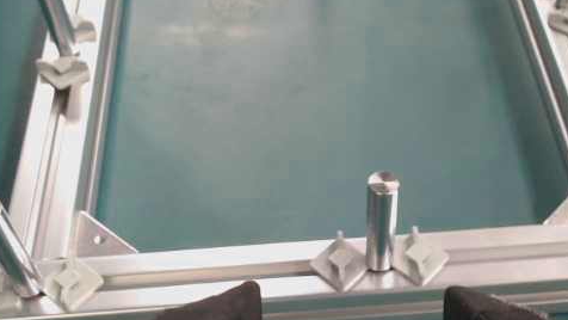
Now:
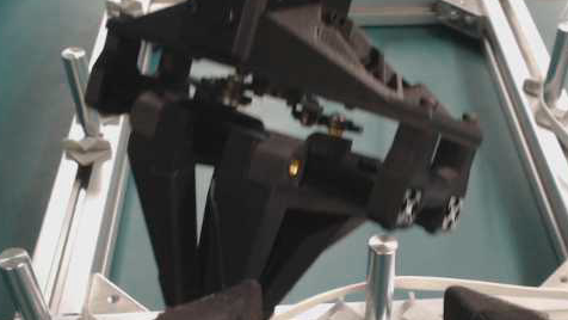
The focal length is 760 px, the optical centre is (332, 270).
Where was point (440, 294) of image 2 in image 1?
[446, 221]
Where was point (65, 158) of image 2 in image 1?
[40, 81]
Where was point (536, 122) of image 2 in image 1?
[549, 25]
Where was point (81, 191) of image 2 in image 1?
[60, 118]
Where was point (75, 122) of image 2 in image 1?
[49, 40]
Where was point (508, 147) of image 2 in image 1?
[519, 52]
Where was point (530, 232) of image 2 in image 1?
[541, 149]
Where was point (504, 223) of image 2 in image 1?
[513, 140]
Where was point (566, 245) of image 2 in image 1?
out of view
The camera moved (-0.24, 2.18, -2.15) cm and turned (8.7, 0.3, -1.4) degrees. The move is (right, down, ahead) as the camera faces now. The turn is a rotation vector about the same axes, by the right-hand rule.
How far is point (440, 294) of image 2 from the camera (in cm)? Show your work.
Same point in image 1: (446, 221)
Lens distortion: small
With the camera's turn undone = (446, 221) rotated by (-8.7, -0.3, 1.4) degrees = (442, 339)
Disparity in y = 339 − 294 = 45 px
Pixels from centre = 339 − 270 = 69 px
Depth = (focal length × move down − pixels from centre × move ahead) / disparity = (760 × 2.18 − 69 × (-2.15)) / 45 = (1656.8 − (-148.35)) / 45 = 1805.15 / 45 = 40.1 cm
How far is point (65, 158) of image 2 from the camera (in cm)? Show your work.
Same point in image 1: (40, 81)
Lens distortion: small
With the camera's turn undone = (40, 81) rotated by (-8.7, -0.3, 1.4) degrees = (46, 193)
Disparity in y = 193 − 158 = 35 px
Pixels from centre = 193 − 270 = -77 px
Depth = (focal length × move down − pixels from centre × move ahead) / disparity = (760 × 2.18 − (-77) × (-2.15)) / 35 = (1656.8 − 165.55) / 35 = 1491.25 / 35 = 42.6 cm
